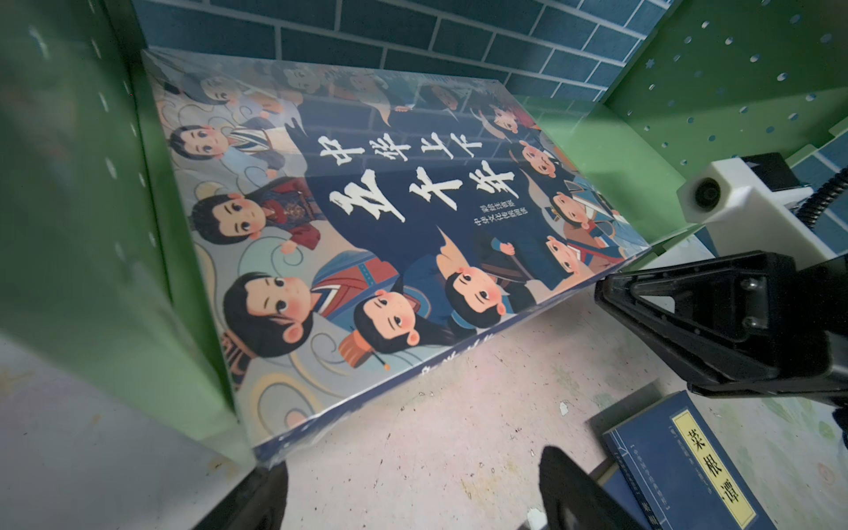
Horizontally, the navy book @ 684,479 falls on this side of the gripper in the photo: right
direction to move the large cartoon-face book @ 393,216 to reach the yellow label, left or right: right
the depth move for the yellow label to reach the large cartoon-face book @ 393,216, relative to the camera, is closer
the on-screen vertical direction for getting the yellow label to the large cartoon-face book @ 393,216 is up
